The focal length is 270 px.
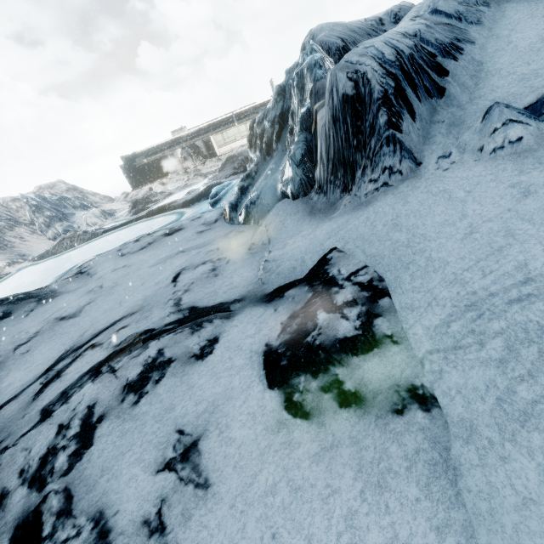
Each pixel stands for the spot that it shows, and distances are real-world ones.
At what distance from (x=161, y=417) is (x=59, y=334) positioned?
5952 mm

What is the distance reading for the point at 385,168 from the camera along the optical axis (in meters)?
4.92

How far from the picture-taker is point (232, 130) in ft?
126

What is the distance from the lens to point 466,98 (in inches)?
192

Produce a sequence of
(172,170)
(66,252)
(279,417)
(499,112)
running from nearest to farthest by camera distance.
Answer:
(279,417), (499,112), (66,252), (172,170)

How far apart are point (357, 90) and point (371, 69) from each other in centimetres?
41

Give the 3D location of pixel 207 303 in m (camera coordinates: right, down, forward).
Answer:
(-1.30, 0.63, 5.53)

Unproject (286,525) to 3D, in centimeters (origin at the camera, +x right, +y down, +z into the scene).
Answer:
(11, 195, 209)

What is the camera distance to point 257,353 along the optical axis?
358cm

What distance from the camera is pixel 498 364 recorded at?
2238 mm

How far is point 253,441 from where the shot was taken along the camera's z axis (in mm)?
2682

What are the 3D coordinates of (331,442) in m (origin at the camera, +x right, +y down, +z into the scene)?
(0.53, 1.51, 2.41)

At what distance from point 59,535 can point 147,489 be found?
81 cm

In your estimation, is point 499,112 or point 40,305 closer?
point 499,112

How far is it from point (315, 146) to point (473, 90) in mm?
3154

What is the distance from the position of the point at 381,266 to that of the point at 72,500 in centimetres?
432

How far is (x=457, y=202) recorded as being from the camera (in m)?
3.69

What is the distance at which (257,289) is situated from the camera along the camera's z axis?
17.5 ft

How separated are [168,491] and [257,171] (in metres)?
9.63

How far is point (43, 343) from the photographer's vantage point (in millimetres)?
7078

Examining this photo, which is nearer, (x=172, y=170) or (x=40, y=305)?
(x=40, y=305)

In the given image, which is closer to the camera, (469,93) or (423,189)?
(423,189)

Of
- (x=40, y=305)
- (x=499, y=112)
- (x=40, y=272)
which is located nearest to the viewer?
(x=499, y=112)
